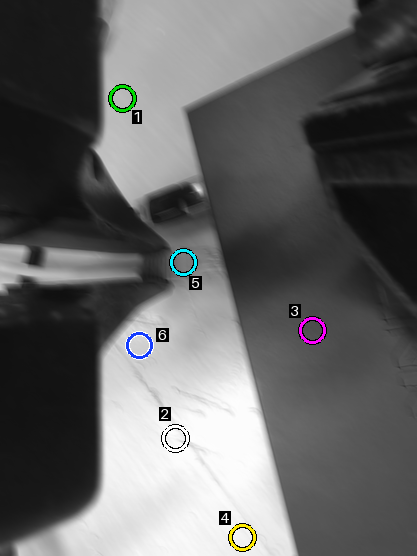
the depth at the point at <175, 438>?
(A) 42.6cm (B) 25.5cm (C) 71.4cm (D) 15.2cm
D
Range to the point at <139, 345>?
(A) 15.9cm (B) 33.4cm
A
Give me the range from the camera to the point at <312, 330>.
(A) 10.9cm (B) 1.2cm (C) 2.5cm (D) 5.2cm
A
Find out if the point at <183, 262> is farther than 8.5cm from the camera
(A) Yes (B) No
A
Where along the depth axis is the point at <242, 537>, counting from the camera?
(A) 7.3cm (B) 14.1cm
B
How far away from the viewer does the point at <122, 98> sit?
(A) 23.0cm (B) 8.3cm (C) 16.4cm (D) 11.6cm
C
